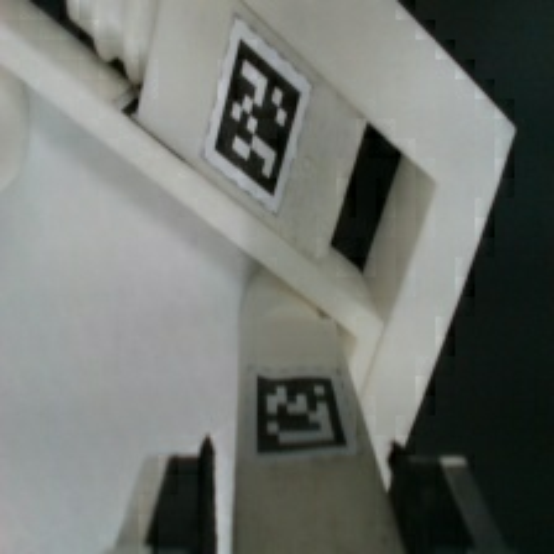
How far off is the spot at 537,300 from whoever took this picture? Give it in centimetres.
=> 17.2 centimetres
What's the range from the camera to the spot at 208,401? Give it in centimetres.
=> 16.3 centimetres
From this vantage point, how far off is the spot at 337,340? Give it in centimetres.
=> 12.0 centimetres
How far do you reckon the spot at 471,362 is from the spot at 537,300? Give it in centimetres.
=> 3.2 centimetres
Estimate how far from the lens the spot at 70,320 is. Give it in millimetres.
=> 150 millimetres
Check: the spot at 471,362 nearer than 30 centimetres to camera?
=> yes
